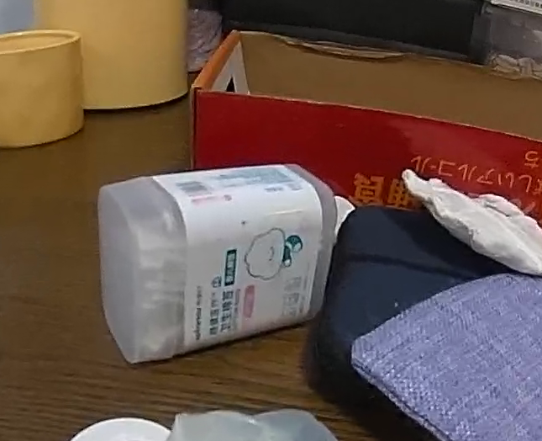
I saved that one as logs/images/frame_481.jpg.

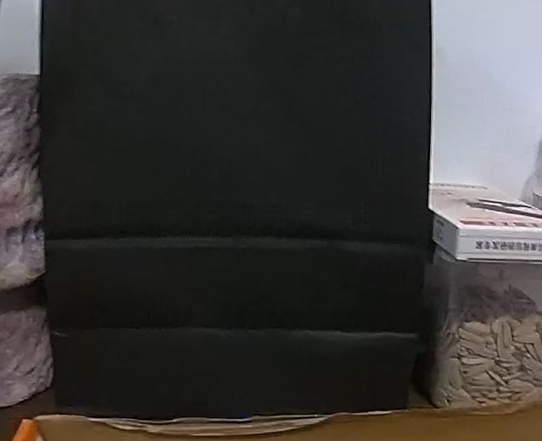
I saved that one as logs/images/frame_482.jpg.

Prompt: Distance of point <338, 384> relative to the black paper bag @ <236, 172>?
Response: roughly 16.0 cm

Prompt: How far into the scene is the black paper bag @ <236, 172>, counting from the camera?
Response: roughly 40.2 cm

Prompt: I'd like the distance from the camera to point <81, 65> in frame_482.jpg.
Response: roughly 38.4 cm

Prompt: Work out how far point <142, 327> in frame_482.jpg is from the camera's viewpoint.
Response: roughly 41.4 cm

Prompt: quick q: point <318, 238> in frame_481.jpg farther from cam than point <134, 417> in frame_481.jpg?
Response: yep

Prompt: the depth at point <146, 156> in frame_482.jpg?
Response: roughly 39.7 cm

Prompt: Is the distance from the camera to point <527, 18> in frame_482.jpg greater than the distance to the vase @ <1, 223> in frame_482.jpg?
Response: yep

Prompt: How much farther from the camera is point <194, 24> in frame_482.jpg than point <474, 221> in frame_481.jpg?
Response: 11.8 cm

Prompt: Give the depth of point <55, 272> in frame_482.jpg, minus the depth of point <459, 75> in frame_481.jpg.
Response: -12.8 cm

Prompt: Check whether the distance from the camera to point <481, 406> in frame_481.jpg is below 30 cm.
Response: yep

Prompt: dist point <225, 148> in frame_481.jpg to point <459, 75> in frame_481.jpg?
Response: roughly 28.8 cm

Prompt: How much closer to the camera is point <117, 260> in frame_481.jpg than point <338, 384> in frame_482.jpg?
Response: 19.8 cm

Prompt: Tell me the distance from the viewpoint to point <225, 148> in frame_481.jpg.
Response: roughly 33.7 cm

